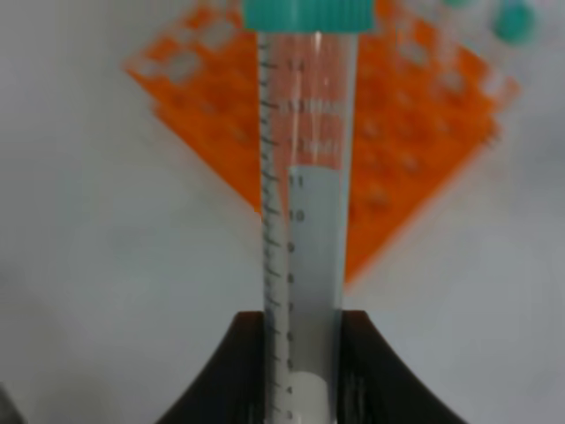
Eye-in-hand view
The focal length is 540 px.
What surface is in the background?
A plain, pale grey-white surface
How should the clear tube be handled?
Grip it gently but firmly and keep it upright so that it doesn't slip or crack.
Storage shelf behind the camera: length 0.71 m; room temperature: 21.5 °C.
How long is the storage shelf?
The storage shelf is 0.71 m long.
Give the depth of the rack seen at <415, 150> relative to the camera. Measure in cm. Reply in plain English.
Roughly 35.6 centimeters.
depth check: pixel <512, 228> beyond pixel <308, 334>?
Yep
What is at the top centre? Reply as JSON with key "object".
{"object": "teal cap"}
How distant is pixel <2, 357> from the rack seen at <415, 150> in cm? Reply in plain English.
About 31.7 centimeters.
